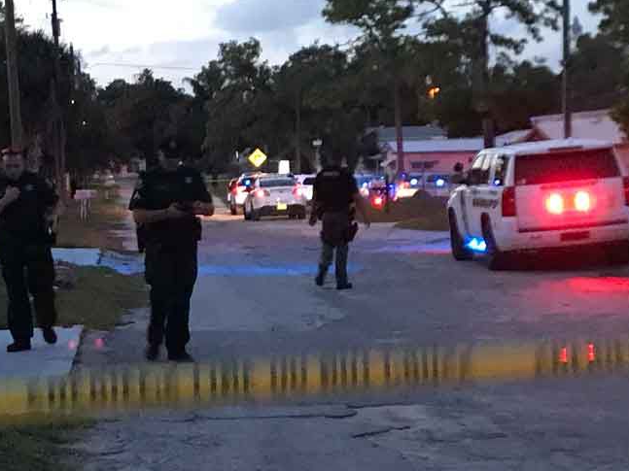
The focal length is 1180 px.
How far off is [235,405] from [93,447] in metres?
1.31

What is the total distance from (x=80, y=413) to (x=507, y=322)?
17.4 ft

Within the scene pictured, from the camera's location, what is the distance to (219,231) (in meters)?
31.4

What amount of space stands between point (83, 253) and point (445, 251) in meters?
6.71

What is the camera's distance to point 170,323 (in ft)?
30.2

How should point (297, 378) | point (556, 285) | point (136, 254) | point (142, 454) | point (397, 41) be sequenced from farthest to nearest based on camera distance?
point (397, 41) → point (136, 254) → point (556, 285) → point (297, 378) → point (142, 454)

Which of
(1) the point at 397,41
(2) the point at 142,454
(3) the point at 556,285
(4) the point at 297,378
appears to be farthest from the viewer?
(1) the point at 397,41

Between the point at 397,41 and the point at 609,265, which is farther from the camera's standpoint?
the point at 397,41

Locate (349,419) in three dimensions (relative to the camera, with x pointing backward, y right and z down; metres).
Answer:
(-7.41, 0.22, 1.15)

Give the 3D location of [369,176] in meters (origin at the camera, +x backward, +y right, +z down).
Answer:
(-58.36, 2.73, -2.92)

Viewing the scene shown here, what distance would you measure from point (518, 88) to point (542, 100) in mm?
26185

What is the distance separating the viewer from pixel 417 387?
8.33 metres

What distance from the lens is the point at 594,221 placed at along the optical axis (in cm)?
1626

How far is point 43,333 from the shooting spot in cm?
1023

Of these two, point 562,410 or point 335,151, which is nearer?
point 562,410

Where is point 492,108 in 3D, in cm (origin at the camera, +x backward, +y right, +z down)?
(-4035, 606, -434)

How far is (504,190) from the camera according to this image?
16.4 m

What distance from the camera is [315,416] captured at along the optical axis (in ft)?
24.5

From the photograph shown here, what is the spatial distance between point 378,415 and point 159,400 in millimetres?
1533

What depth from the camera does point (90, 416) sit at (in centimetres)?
744

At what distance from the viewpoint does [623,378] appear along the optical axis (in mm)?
8501

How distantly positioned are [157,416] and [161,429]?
40 cm

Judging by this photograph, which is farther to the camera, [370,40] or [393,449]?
[370,40]
